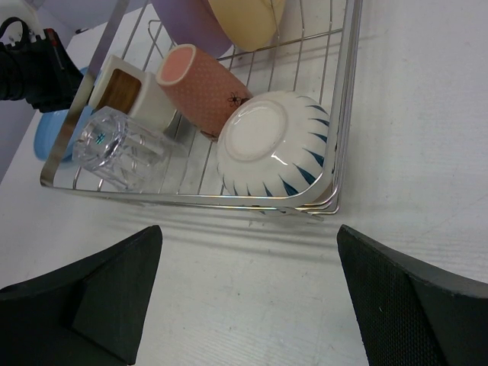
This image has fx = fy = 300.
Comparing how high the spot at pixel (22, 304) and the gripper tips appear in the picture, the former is lower.
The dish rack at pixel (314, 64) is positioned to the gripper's right.
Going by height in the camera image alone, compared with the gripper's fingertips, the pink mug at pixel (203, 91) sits higher.
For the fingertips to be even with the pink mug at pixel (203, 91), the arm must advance 14.8 centimeters.
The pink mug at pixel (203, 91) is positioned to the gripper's left.
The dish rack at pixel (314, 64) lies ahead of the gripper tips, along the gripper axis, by 23.8 centimeters.
